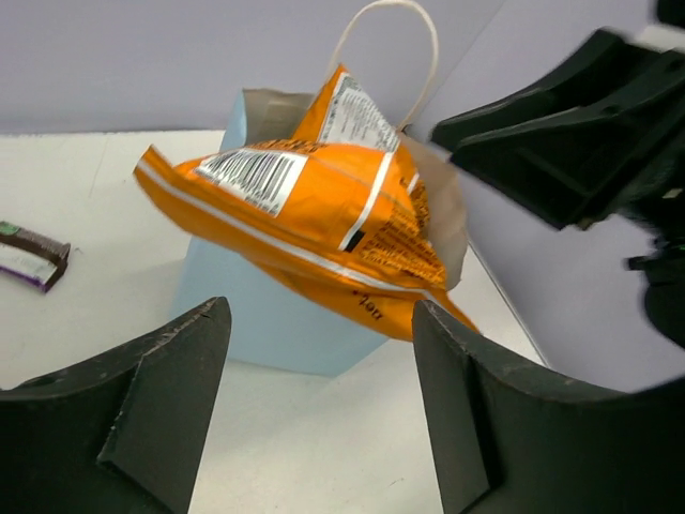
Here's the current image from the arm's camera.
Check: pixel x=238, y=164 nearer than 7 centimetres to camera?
No.
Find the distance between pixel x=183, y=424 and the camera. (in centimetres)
10.6 centimetres.
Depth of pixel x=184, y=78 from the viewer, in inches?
21.6 inches.
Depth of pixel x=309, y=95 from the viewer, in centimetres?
35.3 centimetres.
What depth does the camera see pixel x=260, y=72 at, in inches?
23.4 inches.
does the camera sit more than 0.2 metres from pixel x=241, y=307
Yes.
